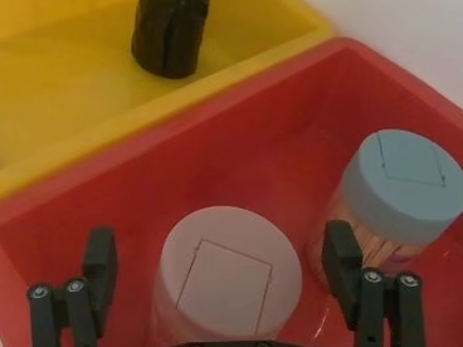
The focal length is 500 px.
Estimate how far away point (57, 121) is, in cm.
29.5
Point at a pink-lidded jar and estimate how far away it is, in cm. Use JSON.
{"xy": [228, 274], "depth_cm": 16.0}
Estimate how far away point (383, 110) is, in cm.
27.8
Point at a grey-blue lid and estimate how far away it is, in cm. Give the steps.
Location: (403, 182)
Edges: (359, 148), (448, 227)
Span in pixels = √((448 - 359)² + (227 - 148)²) = 119 px
Real span ≈ 4.5 cm
Distance = focal length × real span / span in pixels = 500 × 4.5 / 119 = 18.9 cm
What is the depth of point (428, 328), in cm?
23.6
